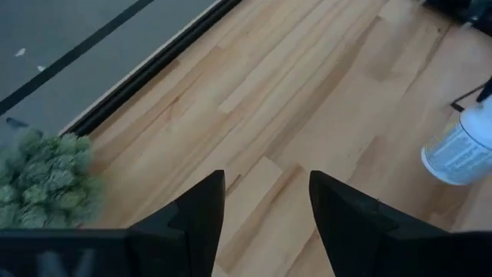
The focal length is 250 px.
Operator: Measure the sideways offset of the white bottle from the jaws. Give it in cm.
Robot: 18.0 cm right, approximately.
